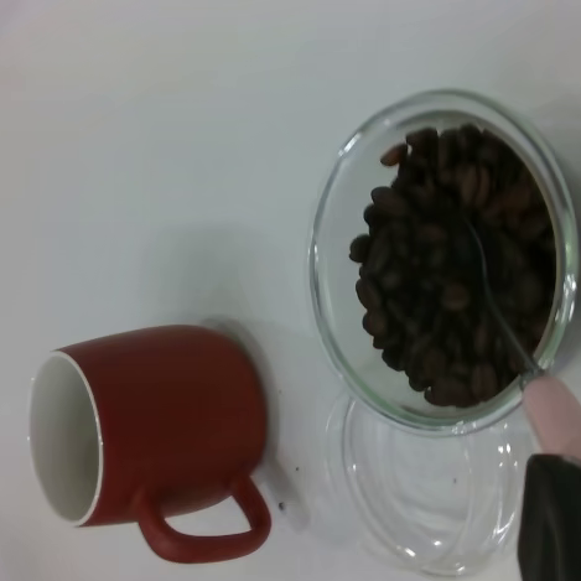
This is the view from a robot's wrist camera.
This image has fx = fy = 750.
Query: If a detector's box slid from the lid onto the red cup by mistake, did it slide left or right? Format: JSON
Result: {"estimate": "left"}
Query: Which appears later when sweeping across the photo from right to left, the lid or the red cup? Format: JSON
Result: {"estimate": "the red cup"}
